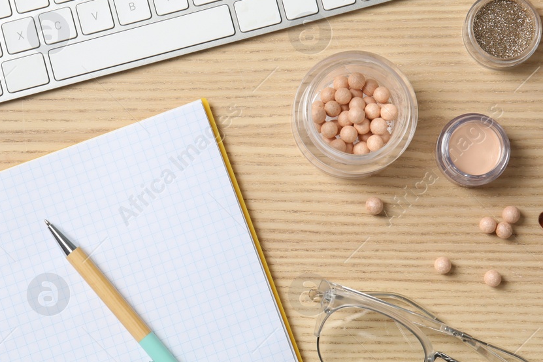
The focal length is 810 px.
I'd like the real length of the white keyboard key at [142, 42], please.
(A) 4.7 centimetres
(B) 19.9 centimetres
(C) 40.9 centimetres
(D) 9.7 centimetres
D
What width must the gripper clear to close on the jar of blush pearl ball at [355, 114]?
(A) 2.7 centimetres
(B) 4.0 centimetres
(C) 9.1 centimetres
(D) 6.1 centimetres
D
